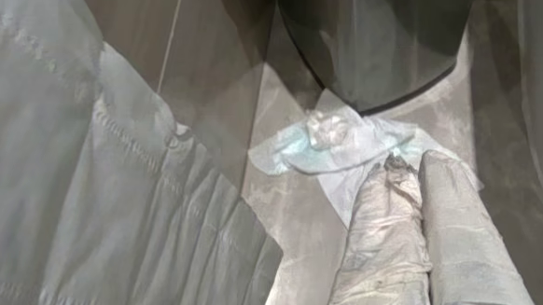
What's the depth of the surface at [532, 141] in this frame?
A: 497.5 centimeters
B: 70.5 centimeters
C: 259.4 centimeters
D: 135.2 centimeters
B
Which has the lower depth value, the surface at [259, 136] or the surface at [167, 2]?
A: the surface at [259, 136]
B: the surface at [167, 2]
B
How far apart, point to point, are the surface at [532, 141] and the surface at [542, 167]?
A: 2.6 centimeters
B: 3.8 centimeters
B
For the surface at [542, 167] and the surface at [36, 198], which is farther from the camera?
A: the surface at [542, 167]
B: the surface at [36, 198]
A
Which is farther from the spot the photo was taken from, the surface at [150, 157] or the surface at [335, 242]?
A: the surface at [335, 242]
B: the surface at [150, 157]
A
